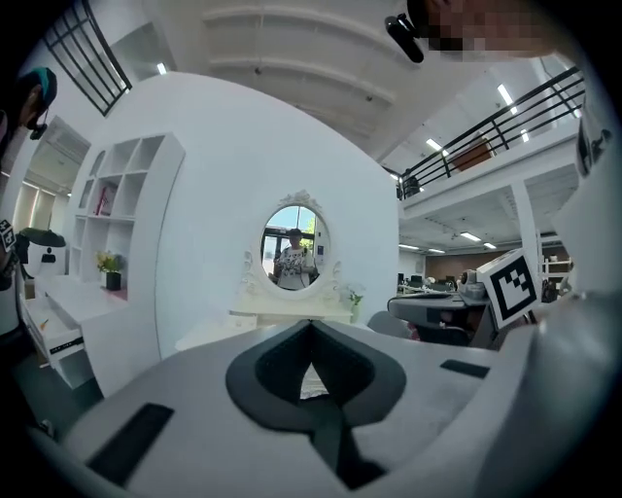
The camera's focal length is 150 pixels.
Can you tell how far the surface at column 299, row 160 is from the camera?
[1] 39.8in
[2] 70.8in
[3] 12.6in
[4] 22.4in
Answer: 1
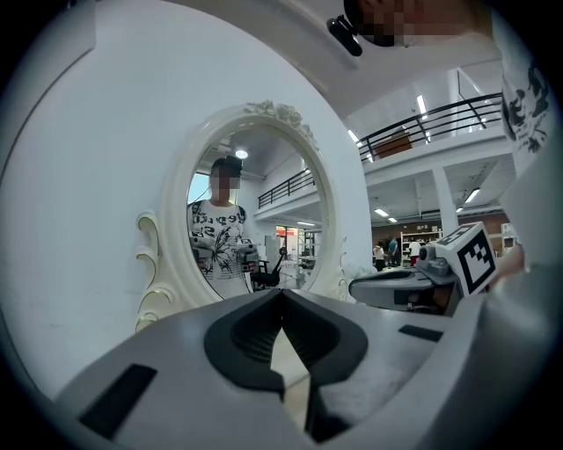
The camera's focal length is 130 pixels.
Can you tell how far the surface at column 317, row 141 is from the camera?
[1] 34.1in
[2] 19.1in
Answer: 2
